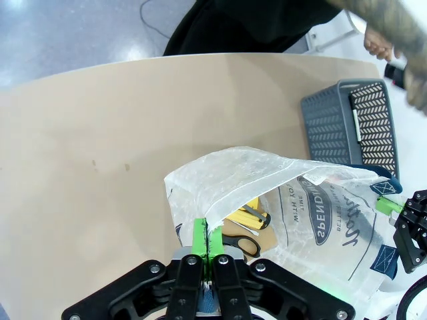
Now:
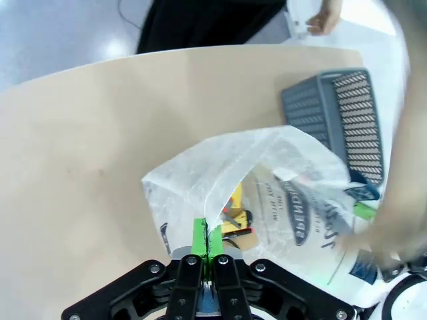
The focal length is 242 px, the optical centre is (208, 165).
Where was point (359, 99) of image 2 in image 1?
[376, 110]
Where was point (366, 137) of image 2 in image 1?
[382, 146]
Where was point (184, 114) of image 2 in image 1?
[207, 118]
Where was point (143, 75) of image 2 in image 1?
[169, 77]
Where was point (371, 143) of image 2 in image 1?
[386, 152]
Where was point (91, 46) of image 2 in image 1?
[112, 49]
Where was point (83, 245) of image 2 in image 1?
[101, 241]
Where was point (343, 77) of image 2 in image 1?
[361, 87]
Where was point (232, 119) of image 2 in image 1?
[253, 125]
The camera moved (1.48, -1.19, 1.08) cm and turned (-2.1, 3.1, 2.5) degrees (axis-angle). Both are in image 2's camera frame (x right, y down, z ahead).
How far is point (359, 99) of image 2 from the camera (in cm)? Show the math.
In image 1: (376, 110)
Lens distortion: too large to triangulate
Depth: about 46.0 cm
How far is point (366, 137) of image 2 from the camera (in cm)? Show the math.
In image 1: (382, 146)
Lens distortion: too large to triangulate
Depth: about 47.6 cm
